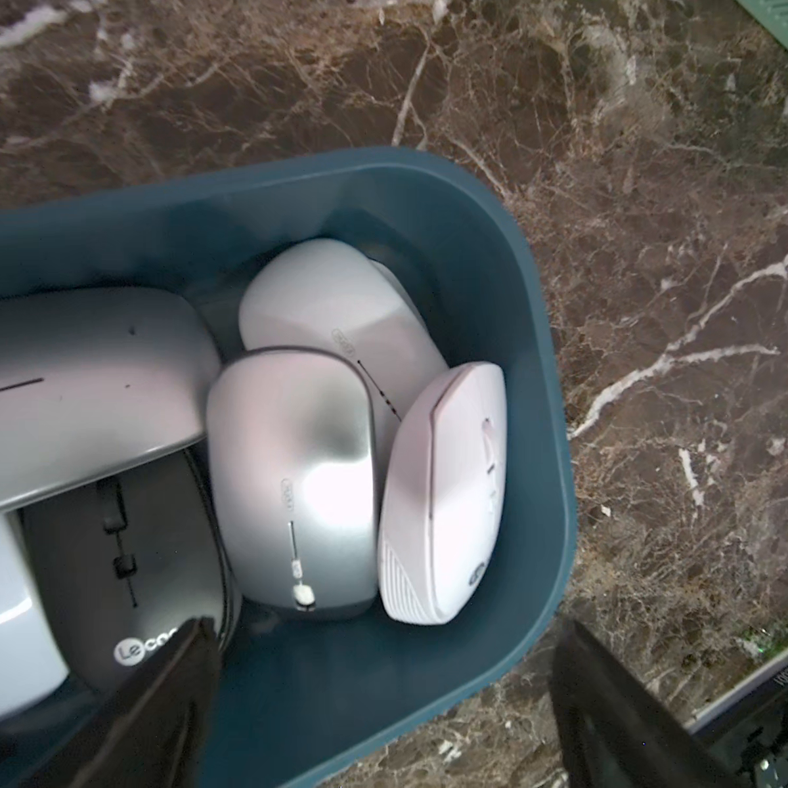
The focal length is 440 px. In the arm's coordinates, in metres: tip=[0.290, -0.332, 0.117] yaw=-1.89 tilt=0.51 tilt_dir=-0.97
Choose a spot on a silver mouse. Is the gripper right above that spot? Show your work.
Silver mouse: pixel (297, 478)
Going straight down, the gripper lands at: (327, 540)
Gap right in the image ≈ -0.010 m
Gap up in the image ≈ 0.021 m
Image right, in the arm's axes = (cos(yaw), sin(yaw)) = (cos(-1.89), sin(-1.89)) = (-0.314, -0.949)
Image up, in the arm's axes = (-sin(yaw), cos(yaw)) = (0.949, -0.314)
Move = gap right × image right + gap up × image up = -0.010 × (-0.314, -0.949) + 0.021 × (0.949, -0.314) = (0.023, 0.003) m
New position = tip + move = (0.290, -0.332) + (0.023, 0.003) = (0.313, -0.329) m
Distance to move = √(0.023² + 0.003²) = 0.023 m
Lined up (within 0.02 m)? 0.023 ≥ 0.02, so no
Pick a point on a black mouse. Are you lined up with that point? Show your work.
Black mouse: pixel (134, 566)
Going straight down, the gripper lands at: (327, 540)
Gap right in the image ≈ -0.062 m
Gap up in the image ≈ -0.007 m
Image right, in the arm's axes = (cos(yaw), sin(yaw)) = (cos(-1.89), sin(-1.89)) = (-0.314, -0.949)
Image up, in the arm's axes = (-sin(yaw), cos(yaw)) = (0.949, -0.314)
Move = gap right × image right + gap up × image up = -0.062 × (-0.314, -0.949) + (-0.007) × (0.949, -0.314) = (0.013, 0.061) m
New position = tip + move = (0.290, -0.332) + (0.013, 0.061) = (0.303, -0.271) m
Distance to move = √(0.013² + 0.061²) = 0.062 m
Lined up (within 0.02 m)? 0.062 ≥ 0.02, so no
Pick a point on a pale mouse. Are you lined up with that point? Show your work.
Pale mouse: pixel (447, 491)
Going straight down, the gripper lands at: (327, 540)
Gap right in the image ≈ 0.034 m
Gap up in the image ≈ 0.019 m
Image right, in the arm's axes = (cos(yaw), sin(yaw)) = (cos(-1.89), sin(-1.89)) = (-0.314, -0.949)
Image up, in the arm's axes = (-sin(yaw), cos(yaw)) = (0.949, -0.314)
Move = gap right × image right + gap up × image up = 0.034 × (-0.314, -0.949) + 0.019 × (0.949, -0.314) = (0.007, -0.038) m
New position = tip + move = (0.290, -0.332) + (0.007, -0.038) = (0.297, -0.370) m
Distance to move = √(0.007² + (-0.038)²) = 0.039 m
Lined up (within 0.02 m)? 0.039 ≥ 0.02, so no
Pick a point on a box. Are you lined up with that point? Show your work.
Box: pixel (176, 225)
Going straight down, the gripper lands at: (327, 540)
Gap right in the image ≈ -0.043 m
Gap up in the image ≈ 0.092 m
Image right, in the arm's axes = (cos(yaw), sin(yaw)) = (cos(-1.89), sin(-1.89)) = (-0.314, -0.949)
Image up, in the arm's axes = (-sin(yaw), cos(yaw)) = (0.949, -0.314)
Move = gap right × image right + gap up × image up = -0.043 × (-0.314, -0.949) + 0.092 × (0.949, -0.314) = (0.101, 0.012) m
New position = tip + move = (0.290, -0.332) + (0.101, 0.012) = (0.391, -0.320) m
Distance to move = √(0.101² + 0.012²) = 0.102 m
Lined up (within 0.02 m)? 0.102 ≥ 0.02, so no
